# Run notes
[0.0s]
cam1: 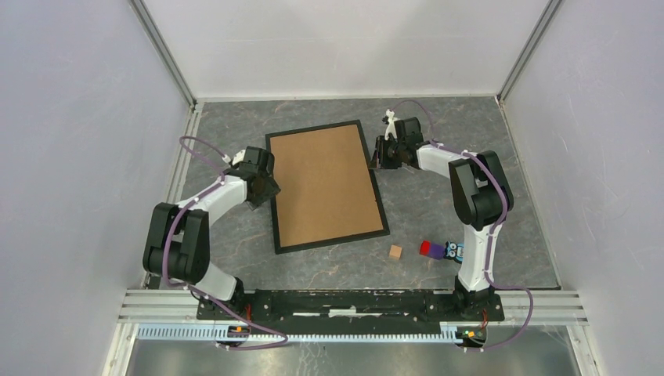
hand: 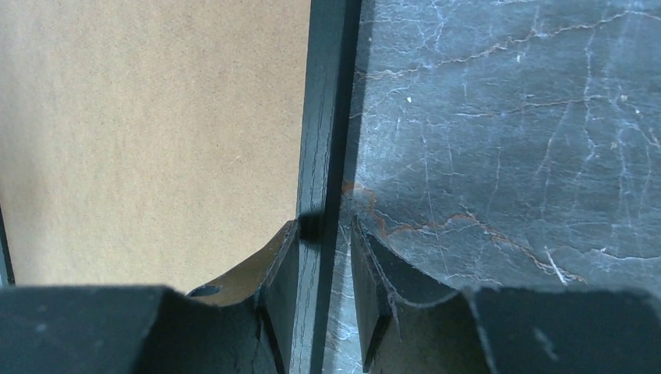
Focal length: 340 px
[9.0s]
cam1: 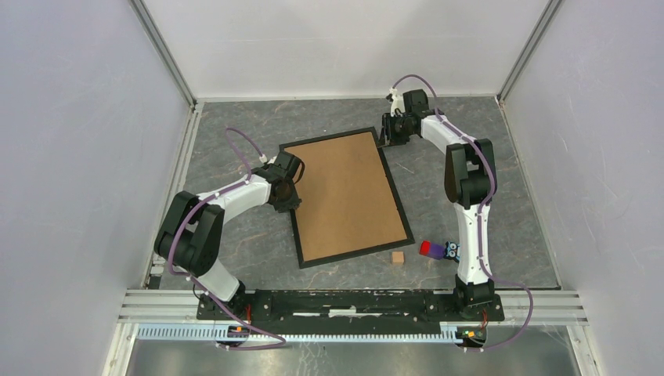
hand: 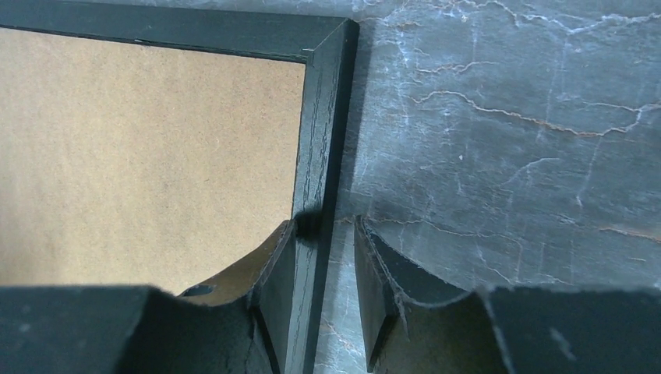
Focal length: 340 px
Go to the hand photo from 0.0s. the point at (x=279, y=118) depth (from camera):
6.2 in
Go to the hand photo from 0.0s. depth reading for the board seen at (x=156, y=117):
7.7 in
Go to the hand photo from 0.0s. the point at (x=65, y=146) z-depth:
9.5 in
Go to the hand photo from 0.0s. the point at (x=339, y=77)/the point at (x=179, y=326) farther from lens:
the point at (x=339, y=77)
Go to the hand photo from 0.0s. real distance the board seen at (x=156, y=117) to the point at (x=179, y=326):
7.4 in
